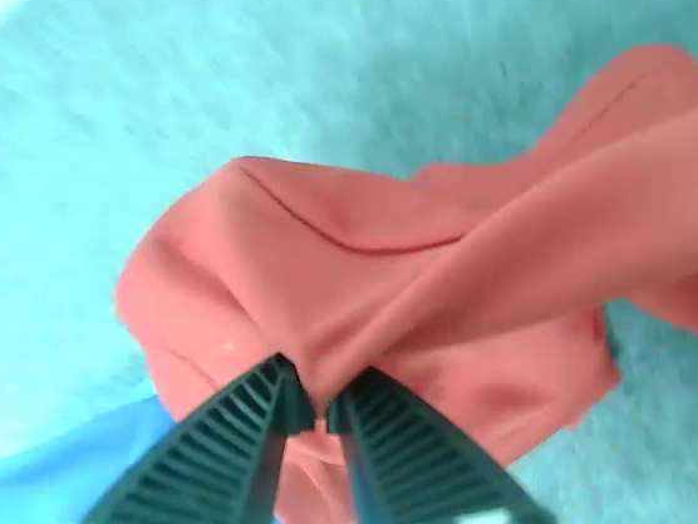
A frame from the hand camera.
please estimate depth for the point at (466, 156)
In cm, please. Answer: 28.7 centimeters
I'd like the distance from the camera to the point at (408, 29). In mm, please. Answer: 297 millimeters
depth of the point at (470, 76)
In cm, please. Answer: 28.7 centimeters
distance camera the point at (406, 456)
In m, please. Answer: 0.096 meters
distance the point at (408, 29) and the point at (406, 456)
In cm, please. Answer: 25.4 centimeters
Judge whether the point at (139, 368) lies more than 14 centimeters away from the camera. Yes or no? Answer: yes
